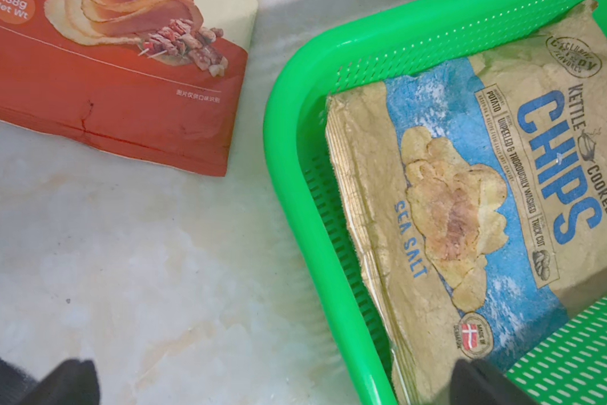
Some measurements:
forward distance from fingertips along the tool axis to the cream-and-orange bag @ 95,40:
8 in.
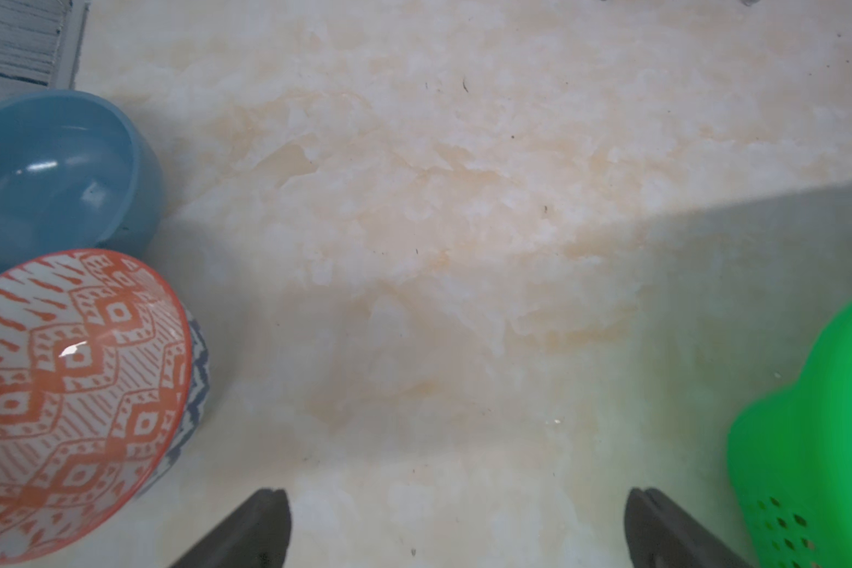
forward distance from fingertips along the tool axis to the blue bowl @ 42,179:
6 in.
